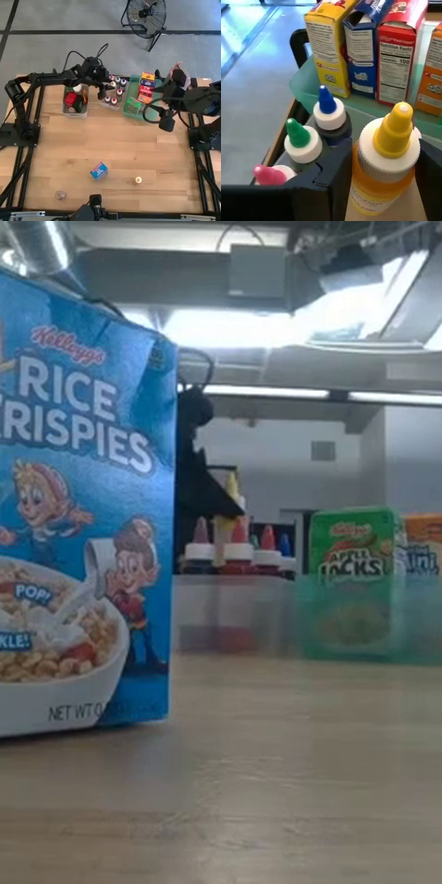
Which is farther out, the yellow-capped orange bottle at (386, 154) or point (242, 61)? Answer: point (242, 61)
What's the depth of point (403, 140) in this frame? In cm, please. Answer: 7.1 centimetres
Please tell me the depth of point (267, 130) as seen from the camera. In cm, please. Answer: 138.7 centimetres
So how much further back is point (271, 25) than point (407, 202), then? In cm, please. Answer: 211.5 centimetres
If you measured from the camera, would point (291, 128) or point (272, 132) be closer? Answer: point (291, 128)
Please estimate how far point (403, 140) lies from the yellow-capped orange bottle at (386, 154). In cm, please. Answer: 1.0 centimetres
